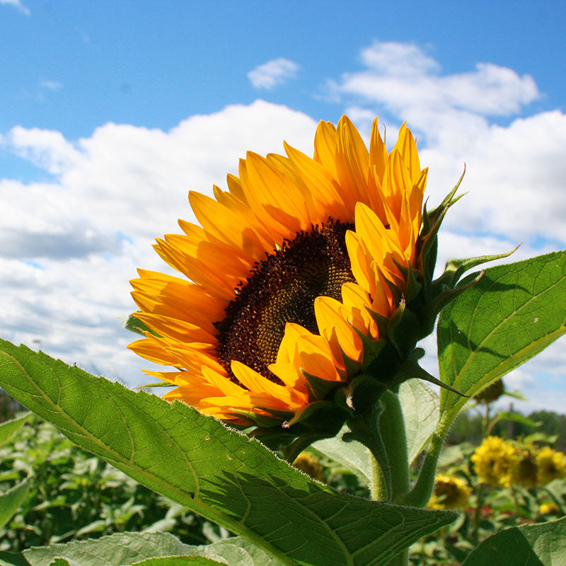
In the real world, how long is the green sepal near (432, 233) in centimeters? 5.8 centimeters
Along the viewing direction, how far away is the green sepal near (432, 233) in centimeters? 38.7 centimeters
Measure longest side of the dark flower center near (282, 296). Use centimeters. 10.0 centimeters
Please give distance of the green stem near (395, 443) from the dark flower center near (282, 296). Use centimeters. 11.9 centimeters
